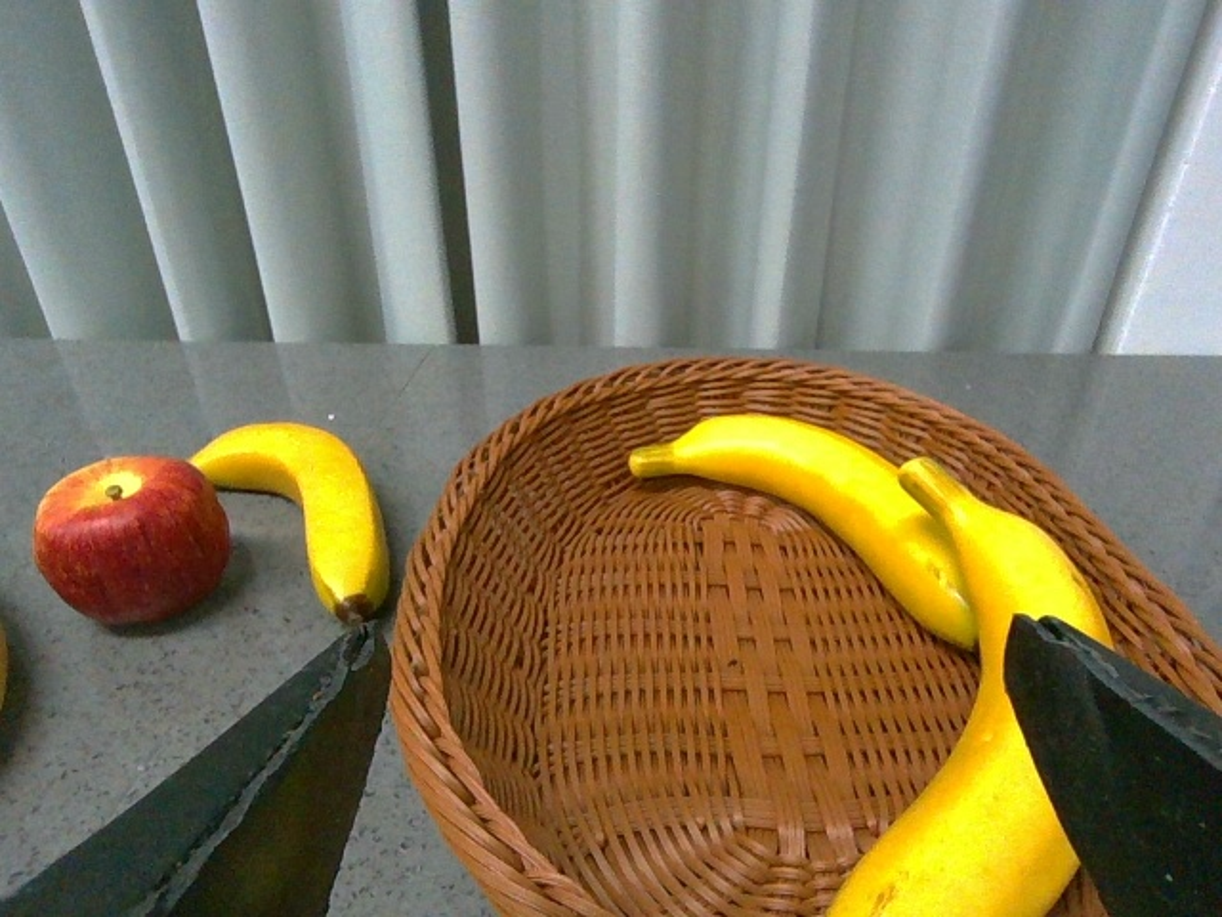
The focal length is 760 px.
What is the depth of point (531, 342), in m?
0.643
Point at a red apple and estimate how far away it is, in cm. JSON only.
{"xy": [134, 530], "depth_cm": 30.2}
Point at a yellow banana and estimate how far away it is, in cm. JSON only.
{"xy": [302, 463], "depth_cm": 38.6}
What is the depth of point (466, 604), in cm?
27.0
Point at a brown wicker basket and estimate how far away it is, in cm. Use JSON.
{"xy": [669, 705], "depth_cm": 27.5}
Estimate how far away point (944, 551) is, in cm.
29.3
